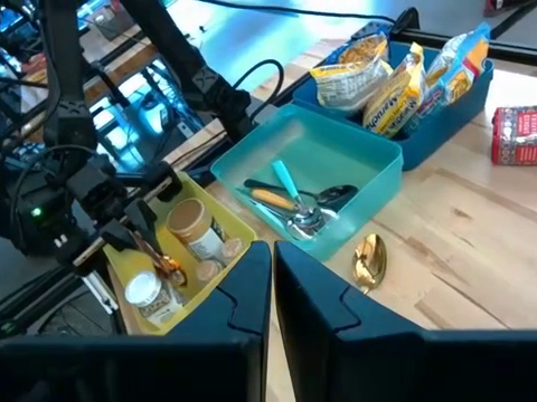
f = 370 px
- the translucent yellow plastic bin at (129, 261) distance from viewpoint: 603 mm.
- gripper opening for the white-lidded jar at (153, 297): 45 mm.
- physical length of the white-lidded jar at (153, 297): 68 mm.
